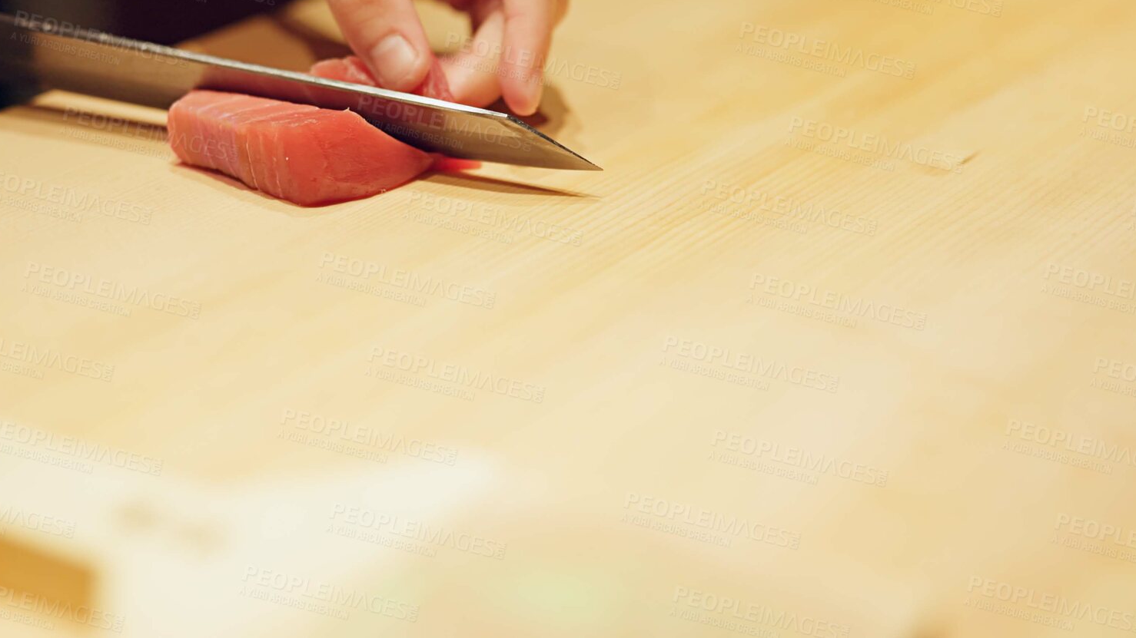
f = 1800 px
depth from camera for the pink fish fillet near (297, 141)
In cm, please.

64.2

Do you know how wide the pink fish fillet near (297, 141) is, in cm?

5.2

